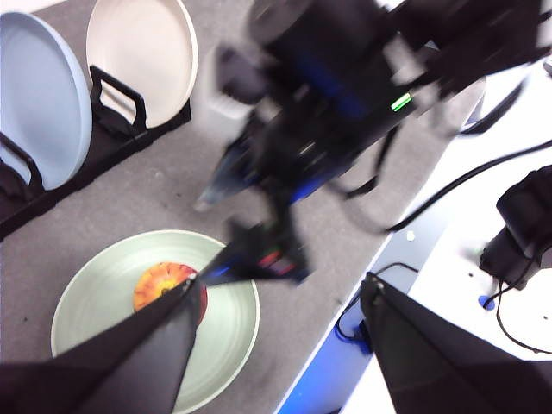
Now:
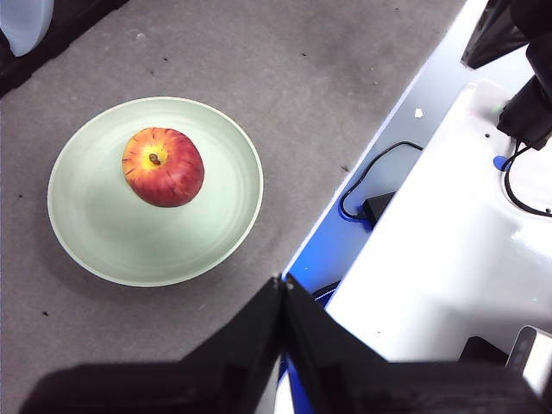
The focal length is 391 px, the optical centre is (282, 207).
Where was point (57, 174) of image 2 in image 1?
[65, 300]
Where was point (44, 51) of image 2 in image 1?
[71, 185]
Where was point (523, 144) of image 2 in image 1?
[505, 284]
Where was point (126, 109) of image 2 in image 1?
[138, 240]
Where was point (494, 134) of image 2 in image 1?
[477, 274]
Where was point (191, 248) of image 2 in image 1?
[185, 381]
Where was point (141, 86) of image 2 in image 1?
[154, 218]
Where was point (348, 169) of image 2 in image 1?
[341, 302]
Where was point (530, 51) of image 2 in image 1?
[501, 204]
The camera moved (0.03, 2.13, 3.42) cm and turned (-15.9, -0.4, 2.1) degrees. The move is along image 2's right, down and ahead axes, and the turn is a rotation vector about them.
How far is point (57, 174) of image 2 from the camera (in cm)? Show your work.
Same point in image 1: (65, 300)
Lens distortion: small
Without the rotation = (65, 300) rotated by (15.9, 0.4, -2.1) degrees = (76, 197)
Shift in y = 197 - 174 = 23 px
Pixels from centre = 197 - 207 = -10 px
Depth = (focal length * move down - pixels from centre * move ahead) / shift = (391 * 2.13 - (-10) * 3.42) / 23 = (832.83 - (-34.2)) / 23 = 867.03 / 23 = 37.7 cm
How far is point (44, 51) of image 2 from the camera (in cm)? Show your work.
Same point in image 1: (71, 185)
Lens distortion: small
Without the rotation = (71, 185) rotated by (15.9, 0.4, -2.1) degrees = (61, 80)
Shift in y = 80 - 51 = 29 px
Pixels from centre = 80 - 207 = -127 px
Depth = (focal length * move down - pixels from centre * move ahead) / shift = (391 * 2.13 - (-127) * 3.42) / 29 = (832.83 - (-434.34)) / 29 = 1267.17 / 29 = 43.7 cm
